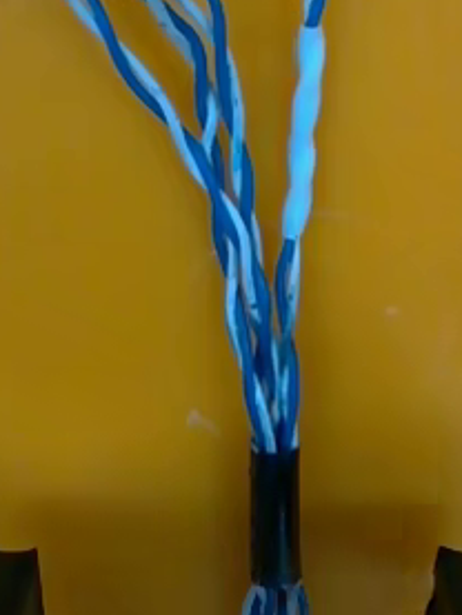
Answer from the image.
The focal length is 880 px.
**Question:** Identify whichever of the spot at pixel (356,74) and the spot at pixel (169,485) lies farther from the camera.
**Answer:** the spot at pixel (169,485)

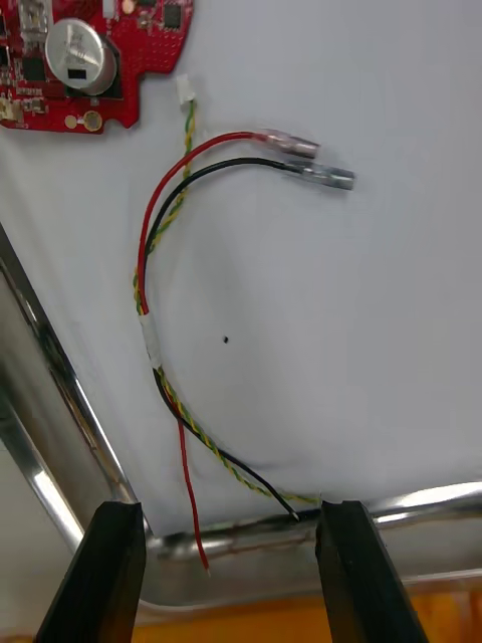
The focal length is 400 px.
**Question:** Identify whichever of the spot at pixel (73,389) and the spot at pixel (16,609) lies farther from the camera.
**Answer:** the spot at pixel (16,609)

